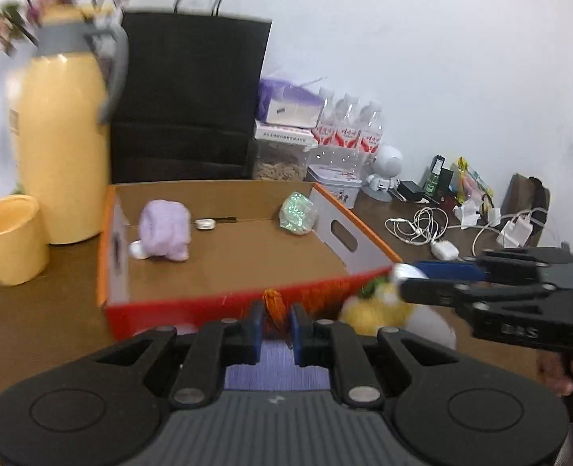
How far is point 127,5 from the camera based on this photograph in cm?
36.2

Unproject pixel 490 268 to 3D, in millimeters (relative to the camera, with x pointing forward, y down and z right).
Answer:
(201, 28, 166)

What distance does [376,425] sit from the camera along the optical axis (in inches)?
1.93

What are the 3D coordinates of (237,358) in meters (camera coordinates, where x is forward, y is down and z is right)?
(0.095, 0.043, -0.017)

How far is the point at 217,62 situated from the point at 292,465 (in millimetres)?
490

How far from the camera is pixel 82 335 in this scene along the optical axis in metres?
0.229

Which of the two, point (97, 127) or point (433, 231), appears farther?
point (433, 231)

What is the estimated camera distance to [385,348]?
8.5 cm

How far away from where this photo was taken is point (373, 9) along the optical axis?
19.31 inches

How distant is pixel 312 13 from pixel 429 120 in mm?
411

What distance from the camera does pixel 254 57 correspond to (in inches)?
16.29

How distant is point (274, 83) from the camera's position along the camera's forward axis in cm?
43.3

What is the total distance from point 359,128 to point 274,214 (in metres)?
0.296

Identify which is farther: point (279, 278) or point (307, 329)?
point (279, 278)

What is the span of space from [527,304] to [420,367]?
0.399 feet

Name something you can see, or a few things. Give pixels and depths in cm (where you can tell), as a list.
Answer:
- yellow mug (8, 240)
- black paper bag (188, 100): 42.8 cm
- rolled purple towel (164, 232): 33.1 cm
- yellow thermos jug (60, 148): 26.2 cm
- open orange cardboard box (364, 230): 38.9 cm

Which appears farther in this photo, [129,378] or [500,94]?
[500,94]

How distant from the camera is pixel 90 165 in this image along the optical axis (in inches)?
12.01
